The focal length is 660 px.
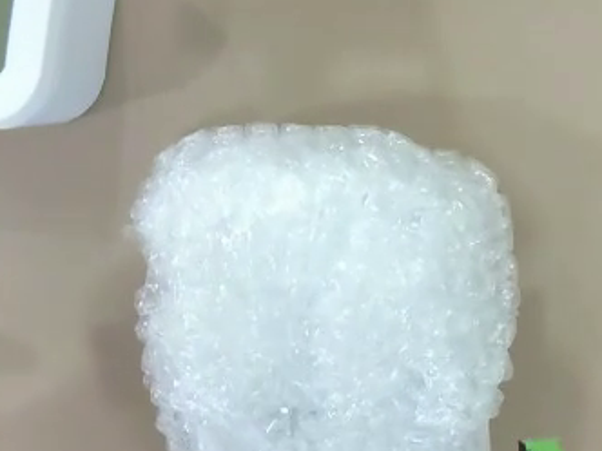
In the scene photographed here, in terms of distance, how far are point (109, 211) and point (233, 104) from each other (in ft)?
0.184

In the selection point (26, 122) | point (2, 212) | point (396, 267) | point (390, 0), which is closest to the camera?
point (396, 267)

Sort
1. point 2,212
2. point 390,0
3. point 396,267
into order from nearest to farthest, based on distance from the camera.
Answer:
point 396,267 → point 390,0 → point 2,212

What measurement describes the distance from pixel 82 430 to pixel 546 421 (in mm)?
175

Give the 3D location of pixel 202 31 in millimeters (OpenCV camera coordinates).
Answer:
(-33, -64, 209)

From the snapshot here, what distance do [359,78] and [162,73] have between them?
0.065 metres

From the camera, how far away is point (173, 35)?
0.689 ft

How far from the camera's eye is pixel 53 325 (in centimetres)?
23.0

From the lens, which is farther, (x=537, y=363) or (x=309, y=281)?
(x=537, y=363)

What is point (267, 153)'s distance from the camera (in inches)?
6.16

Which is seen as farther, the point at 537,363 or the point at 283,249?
the point at 537,363

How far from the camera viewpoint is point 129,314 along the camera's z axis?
8.91 inches

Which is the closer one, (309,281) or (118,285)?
(309,281)

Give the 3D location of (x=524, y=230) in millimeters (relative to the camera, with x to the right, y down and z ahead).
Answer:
(74, 1, 210)

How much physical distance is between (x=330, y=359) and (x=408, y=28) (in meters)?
0.111

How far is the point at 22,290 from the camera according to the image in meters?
0.229

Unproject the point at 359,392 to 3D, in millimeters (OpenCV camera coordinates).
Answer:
(14, 40, 155)

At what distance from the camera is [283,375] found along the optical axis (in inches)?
6.17

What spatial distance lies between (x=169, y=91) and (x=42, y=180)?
56 millimetres

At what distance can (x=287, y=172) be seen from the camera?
15.2 centimetres

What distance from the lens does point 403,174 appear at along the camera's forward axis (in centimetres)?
15.3

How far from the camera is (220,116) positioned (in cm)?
21.3
